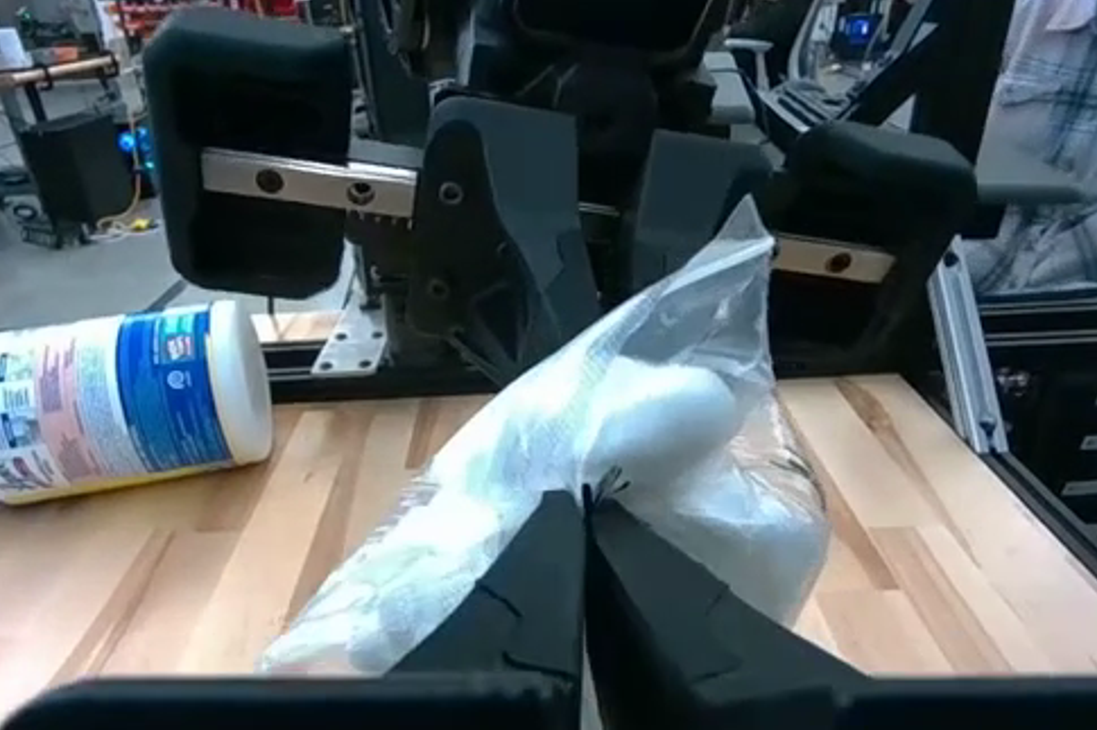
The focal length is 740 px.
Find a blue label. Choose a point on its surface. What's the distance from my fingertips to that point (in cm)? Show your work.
Where the fingertips would meet: pixel (581, 525), depth ≈ 11.0 cm
Blue label: pixel (161, 365), depth ≈ 42.5 cm
Ahead = object depth − fingertip depth = 42.5 − 11.0 = 31.5 cm
Right of the fingertips ≈ -21.5 cm
Down from the fingertips ≈ -3.8 cm
Distance = √(ahead² + right² + down²) = √(31.5² + (-21.5)² + (-3.8)²) = 38.3 cm
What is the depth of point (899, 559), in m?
0.379
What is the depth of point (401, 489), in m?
0.458
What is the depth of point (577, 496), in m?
0.105
